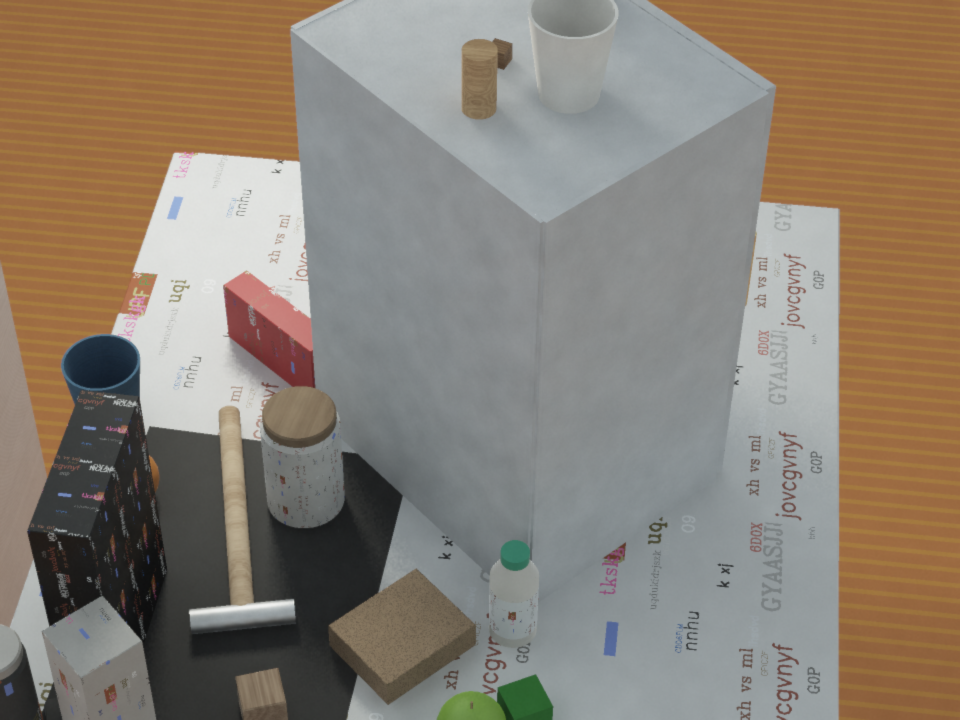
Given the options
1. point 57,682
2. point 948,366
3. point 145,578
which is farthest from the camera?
point 948,366

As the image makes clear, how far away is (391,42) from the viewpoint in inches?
78.99

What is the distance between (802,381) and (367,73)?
757 millimetres

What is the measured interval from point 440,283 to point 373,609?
377mm

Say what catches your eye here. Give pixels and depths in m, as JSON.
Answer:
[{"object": "cube", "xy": [261, 696], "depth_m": 2.093}, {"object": "cylinder", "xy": [479, 79], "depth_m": 1.892}]

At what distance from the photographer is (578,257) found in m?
1.895

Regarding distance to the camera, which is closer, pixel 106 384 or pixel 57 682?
pixel 57 682

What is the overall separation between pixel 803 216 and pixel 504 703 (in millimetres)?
875

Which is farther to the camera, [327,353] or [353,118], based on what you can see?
[327,353]

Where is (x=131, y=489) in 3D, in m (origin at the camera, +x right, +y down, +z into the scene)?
(-0.348, 0.129, 2.069)

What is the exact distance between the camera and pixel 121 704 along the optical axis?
6.516 ft

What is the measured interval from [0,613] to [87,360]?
88.0 centimetres

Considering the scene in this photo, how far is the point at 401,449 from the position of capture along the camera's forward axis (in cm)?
228.1

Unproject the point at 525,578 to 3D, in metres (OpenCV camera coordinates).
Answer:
(0.047, 0.224, 2.124)

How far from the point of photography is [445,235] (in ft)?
6.472

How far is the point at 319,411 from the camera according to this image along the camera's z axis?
222.3 centimetres

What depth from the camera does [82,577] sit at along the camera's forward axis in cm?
198.0

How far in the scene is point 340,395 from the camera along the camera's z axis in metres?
2.340
